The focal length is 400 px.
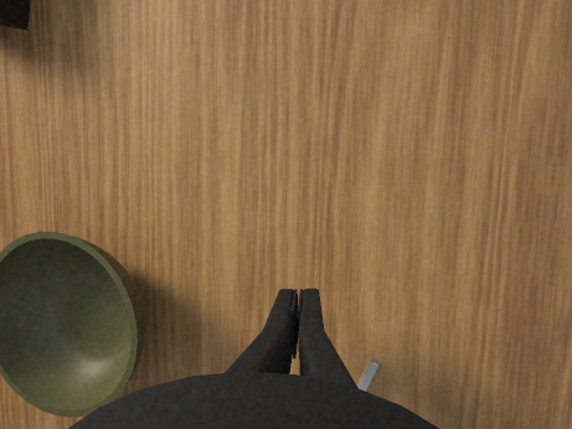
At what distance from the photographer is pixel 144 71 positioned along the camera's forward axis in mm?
189

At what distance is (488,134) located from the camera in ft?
0.473

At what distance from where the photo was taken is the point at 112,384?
182 millimetres

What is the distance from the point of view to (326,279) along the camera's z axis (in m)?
0.167

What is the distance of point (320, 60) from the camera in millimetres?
163

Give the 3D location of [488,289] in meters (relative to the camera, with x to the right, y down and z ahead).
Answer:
(0.078, 0.029, 0.146)

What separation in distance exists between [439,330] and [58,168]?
0.632 ft

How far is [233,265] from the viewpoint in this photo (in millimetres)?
180

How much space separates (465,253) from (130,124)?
157mm

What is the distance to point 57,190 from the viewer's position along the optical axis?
0.208m

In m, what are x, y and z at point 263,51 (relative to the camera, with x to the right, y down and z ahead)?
(-0.009, -0.067, 0.170)

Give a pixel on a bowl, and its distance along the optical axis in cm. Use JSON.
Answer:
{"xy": [62, 322], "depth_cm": 20.7}

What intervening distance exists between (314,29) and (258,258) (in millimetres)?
97

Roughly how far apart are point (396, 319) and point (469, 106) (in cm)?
8.8

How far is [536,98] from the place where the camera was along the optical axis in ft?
0.454
